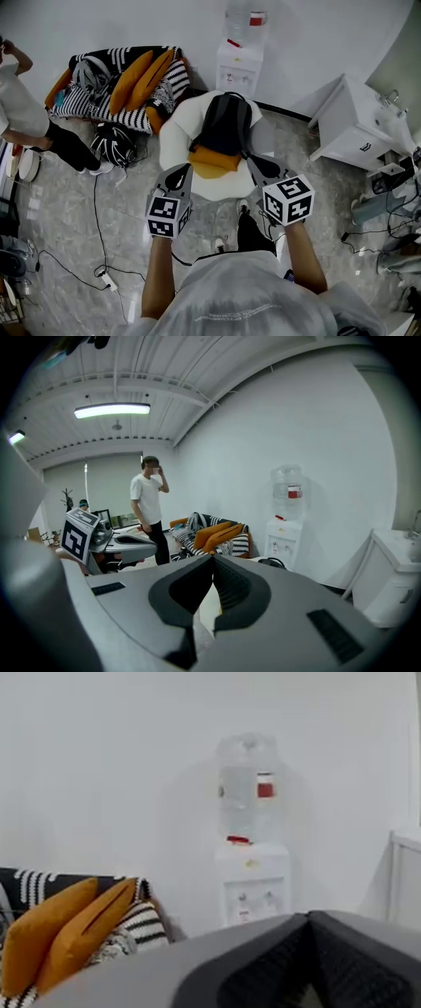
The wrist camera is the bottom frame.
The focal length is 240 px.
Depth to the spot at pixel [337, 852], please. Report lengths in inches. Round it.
49 inches.
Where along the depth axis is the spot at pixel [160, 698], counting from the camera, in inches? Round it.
45 inches.
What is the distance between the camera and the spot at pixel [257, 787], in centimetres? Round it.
93 centimetres.
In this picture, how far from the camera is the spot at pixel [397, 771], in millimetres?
1101 millimetres.
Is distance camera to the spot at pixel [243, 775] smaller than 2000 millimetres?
Yes.
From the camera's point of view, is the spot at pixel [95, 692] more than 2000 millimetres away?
No.
